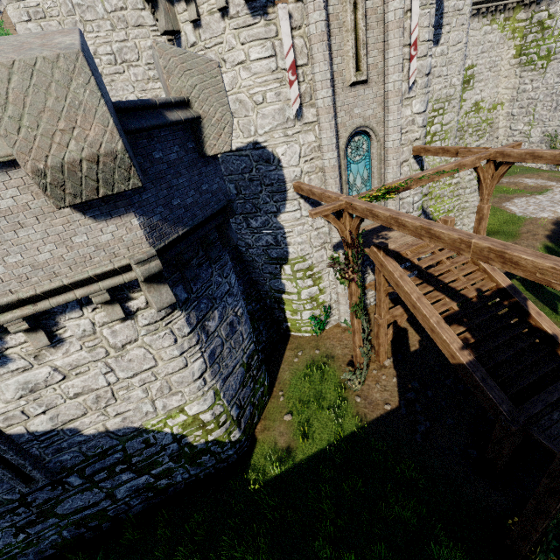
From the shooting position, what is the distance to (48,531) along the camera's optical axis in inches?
324

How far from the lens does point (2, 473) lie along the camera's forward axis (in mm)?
6762

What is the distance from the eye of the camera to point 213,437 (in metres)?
9.20

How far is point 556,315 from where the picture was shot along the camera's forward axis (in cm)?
1114

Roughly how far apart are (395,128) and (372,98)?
4.62 ft

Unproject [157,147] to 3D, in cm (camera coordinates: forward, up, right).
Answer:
(566, 268, -247)

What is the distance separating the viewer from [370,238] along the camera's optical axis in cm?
1161

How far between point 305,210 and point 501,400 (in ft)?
28.7

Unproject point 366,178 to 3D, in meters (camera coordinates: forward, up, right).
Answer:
(12.17, 4.39, 3.75)

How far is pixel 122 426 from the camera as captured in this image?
7.66 meters

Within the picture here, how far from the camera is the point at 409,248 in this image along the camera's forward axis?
10.1 m

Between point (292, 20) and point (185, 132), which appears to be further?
point (292, 20)

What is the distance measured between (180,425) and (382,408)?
289 inches

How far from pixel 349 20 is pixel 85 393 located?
1336 cm

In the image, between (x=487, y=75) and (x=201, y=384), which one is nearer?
(x=201, y=384)

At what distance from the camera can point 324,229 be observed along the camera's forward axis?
1226cm

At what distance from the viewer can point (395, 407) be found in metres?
10.7

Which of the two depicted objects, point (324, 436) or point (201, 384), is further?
point (324, 436)

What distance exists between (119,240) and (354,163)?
9741 millimetres

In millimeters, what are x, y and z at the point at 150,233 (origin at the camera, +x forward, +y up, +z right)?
(5582, 933, -2590)

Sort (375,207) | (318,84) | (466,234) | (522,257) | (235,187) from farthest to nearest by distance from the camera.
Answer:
(235,187), (318,84), (375,207), (466,234), (522,257)

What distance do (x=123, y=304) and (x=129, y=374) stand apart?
6.66ft

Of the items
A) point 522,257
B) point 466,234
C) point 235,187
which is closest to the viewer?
point 522,257
